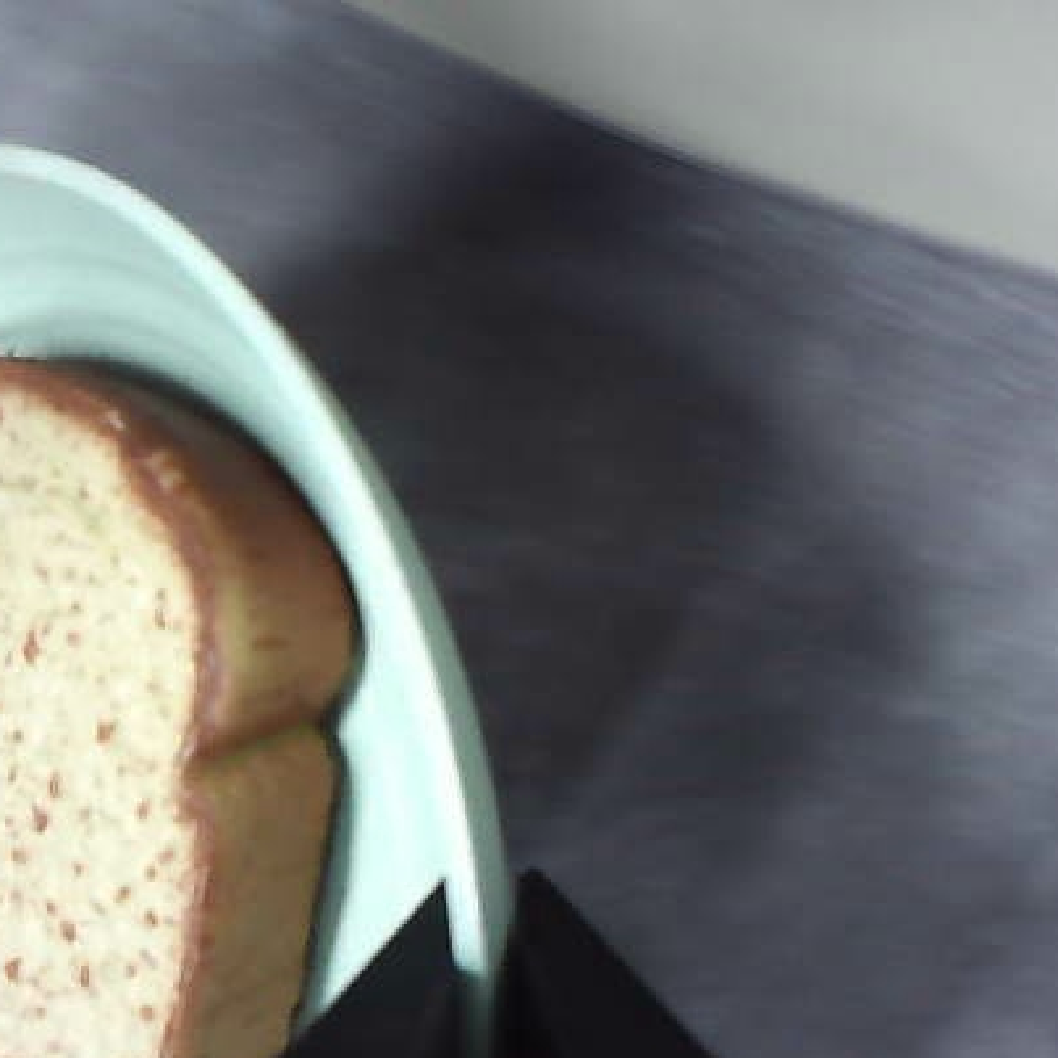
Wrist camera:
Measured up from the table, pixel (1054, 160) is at 3.0 centimeters.
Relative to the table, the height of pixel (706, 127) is 2.6 centimeters.
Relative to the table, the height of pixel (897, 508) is 0.0 centimeters.
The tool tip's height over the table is 6.3 centimeters.
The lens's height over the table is 17.9 centimeters.
